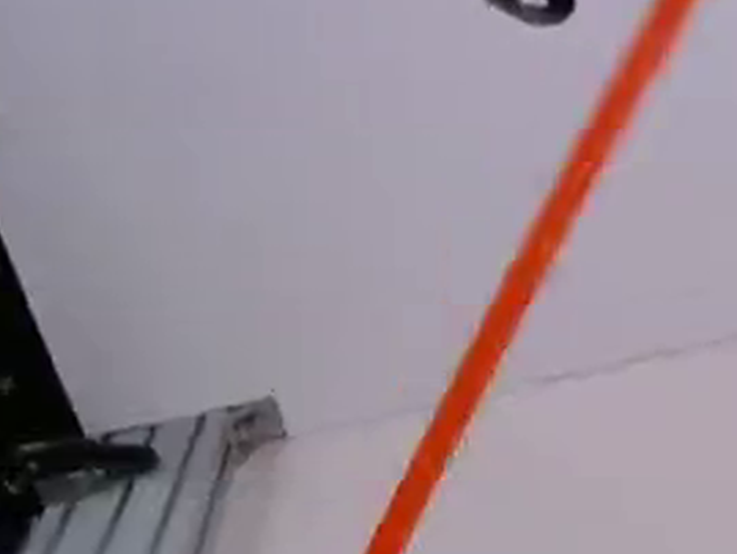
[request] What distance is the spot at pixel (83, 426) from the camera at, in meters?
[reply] 0.899 m
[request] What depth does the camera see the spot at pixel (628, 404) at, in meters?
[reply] 0.797 m
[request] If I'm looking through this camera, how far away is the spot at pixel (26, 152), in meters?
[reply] 0.824 m
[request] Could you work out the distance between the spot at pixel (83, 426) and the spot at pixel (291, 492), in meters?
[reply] 0.200 m
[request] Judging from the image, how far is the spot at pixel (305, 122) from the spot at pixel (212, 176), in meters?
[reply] 0.080 m
